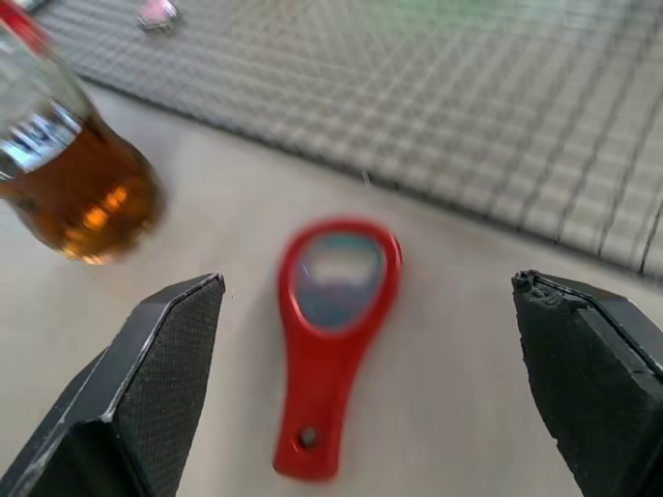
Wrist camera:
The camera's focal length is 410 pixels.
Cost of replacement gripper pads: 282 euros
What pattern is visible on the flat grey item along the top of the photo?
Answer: A grid of crossing lines
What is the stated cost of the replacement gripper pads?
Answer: 282 euros
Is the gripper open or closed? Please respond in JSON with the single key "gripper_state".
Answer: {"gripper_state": "open"}
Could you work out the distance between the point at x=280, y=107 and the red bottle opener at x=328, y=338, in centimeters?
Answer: 13.0 centimetres
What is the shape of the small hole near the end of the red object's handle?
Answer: Round
